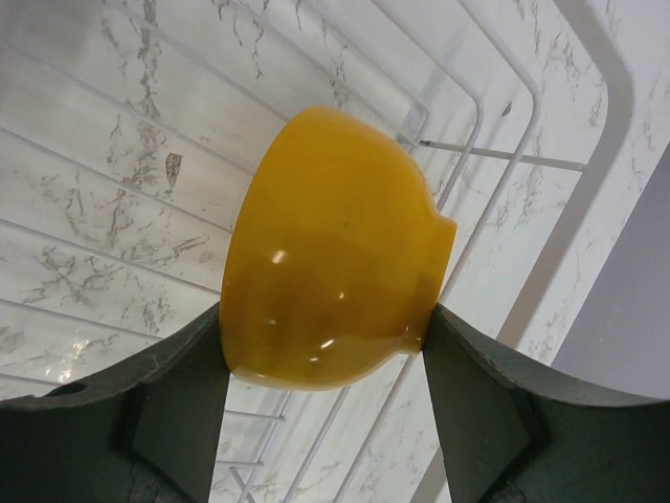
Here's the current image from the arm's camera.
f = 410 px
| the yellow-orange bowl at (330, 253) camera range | 4.5 in |
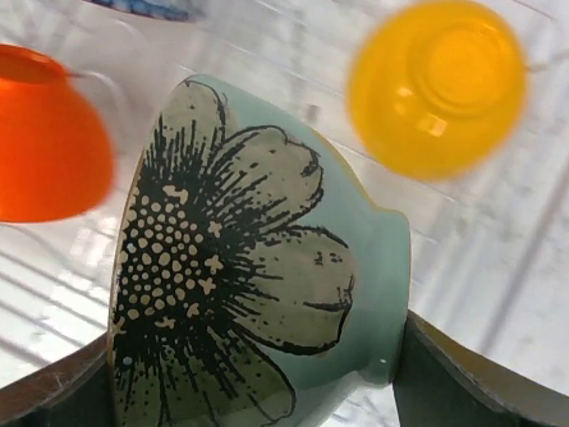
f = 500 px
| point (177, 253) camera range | 4.1 in |
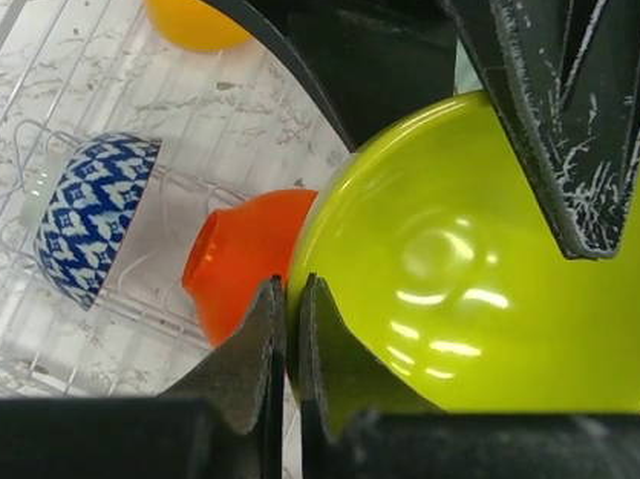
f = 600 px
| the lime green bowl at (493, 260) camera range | 7.2 in |
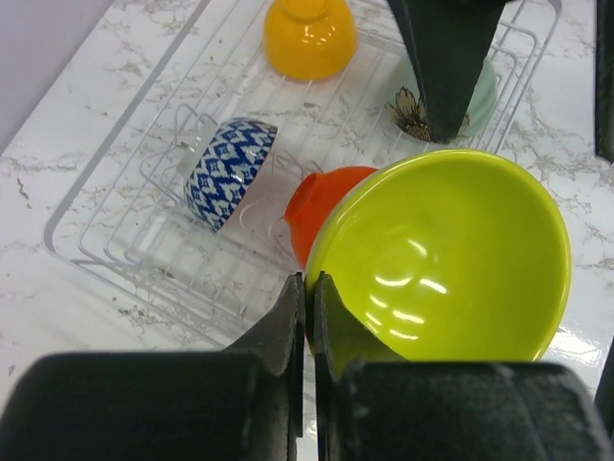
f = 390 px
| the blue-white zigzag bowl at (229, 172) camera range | 12.3 in |
